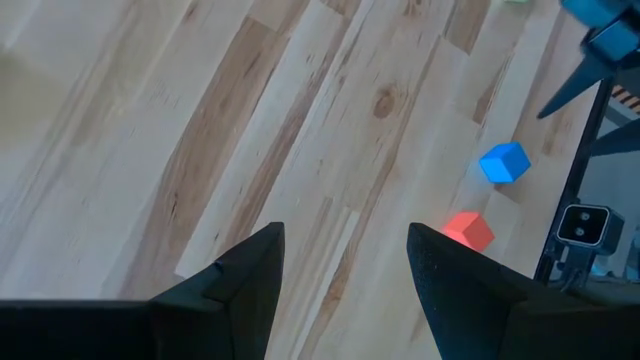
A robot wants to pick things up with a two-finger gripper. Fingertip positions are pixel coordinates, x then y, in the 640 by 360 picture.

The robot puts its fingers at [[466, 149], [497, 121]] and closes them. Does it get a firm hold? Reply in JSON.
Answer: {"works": false, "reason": "misses"}

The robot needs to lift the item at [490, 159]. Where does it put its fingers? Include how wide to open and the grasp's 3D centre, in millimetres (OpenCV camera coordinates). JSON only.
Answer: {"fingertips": [[483, 133], [514, 189]], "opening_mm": 72, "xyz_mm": [191, -23, 348]}

